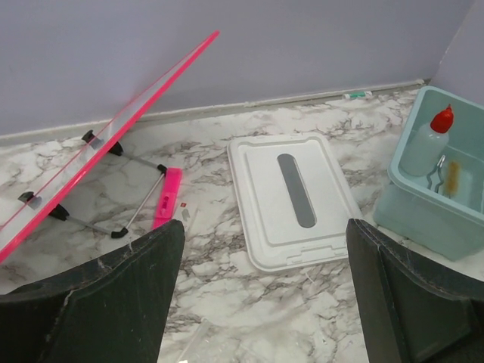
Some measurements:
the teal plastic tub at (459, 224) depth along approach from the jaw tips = 7.3 inches.
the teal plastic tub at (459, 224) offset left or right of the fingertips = 10.8 inches right.
